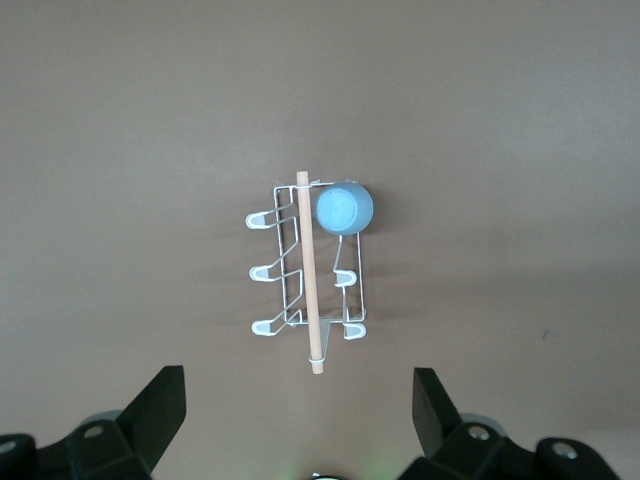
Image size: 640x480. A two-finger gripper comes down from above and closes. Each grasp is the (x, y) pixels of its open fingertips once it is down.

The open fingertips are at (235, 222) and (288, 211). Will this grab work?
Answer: Yes

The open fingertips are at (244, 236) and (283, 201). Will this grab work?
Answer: Yes

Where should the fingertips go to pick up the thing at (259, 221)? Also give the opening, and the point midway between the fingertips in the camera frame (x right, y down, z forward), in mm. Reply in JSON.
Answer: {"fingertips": [[261, 203], [263, 233]], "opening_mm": 39, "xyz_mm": [-80, -34, 510]}

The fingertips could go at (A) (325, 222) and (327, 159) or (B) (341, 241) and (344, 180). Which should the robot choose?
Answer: B

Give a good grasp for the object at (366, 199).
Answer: [[342, 242], [348, 179]]

